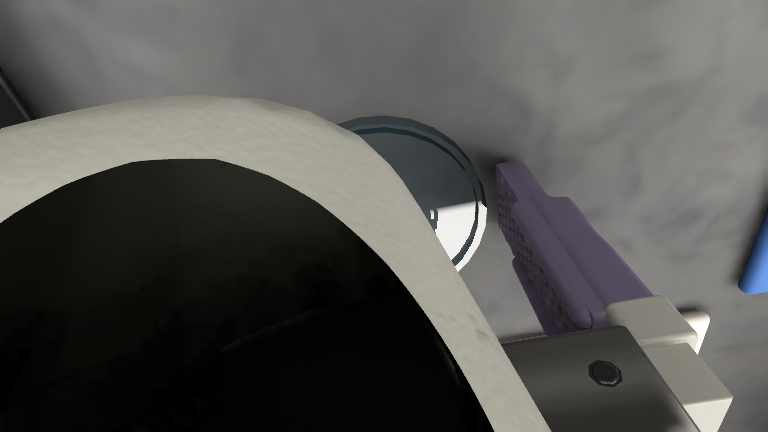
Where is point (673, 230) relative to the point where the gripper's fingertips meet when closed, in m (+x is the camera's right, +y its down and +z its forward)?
(0.125, 0.005, 0.010)

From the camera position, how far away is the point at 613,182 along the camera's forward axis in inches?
6.07

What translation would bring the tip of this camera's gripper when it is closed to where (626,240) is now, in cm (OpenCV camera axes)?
(10.6, 1.0, 1.2)

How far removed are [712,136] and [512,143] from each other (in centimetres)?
7.3

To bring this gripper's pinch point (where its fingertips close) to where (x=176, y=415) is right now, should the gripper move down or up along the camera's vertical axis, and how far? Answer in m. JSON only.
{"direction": "down", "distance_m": 0.032}

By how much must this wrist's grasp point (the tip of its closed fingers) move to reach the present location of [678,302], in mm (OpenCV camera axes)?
(145, 41, 34)

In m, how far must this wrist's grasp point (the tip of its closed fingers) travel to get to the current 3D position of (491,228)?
0.048

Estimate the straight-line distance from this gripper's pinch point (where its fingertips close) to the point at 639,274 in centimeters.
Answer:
12.4

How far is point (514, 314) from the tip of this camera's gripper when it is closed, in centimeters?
8.8

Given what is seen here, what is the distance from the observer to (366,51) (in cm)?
12.5

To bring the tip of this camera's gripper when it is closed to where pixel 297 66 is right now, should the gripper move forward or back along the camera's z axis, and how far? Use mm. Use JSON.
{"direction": "back", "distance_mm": 32}

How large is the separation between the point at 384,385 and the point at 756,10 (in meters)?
0.161

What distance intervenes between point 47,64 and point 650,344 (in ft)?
0.577

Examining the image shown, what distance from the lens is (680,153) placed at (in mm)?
149

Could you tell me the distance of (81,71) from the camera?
0.124 m

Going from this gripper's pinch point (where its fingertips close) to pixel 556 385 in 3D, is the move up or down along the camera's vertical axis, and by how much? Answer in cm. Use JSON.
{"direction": "down", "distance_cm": 2.6}

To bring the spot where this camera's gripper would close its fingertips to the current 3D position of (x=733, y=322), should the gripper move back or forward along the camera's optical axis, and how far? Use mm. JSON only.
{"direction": "forward", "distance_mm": 44}

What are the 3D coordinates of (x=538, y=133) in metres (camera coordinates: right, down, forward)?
(0.055, -0.029, 0.142)

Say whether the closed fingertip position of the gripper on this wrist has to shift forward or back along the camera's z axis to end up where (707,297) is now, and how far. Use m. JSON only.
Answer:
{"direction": "forward", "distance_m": 0.033}

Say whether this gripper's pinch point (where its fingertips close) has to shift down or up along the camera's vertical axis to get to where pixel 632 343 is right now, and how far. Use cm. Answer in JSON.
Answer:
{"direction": "down", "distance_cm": 2.0}
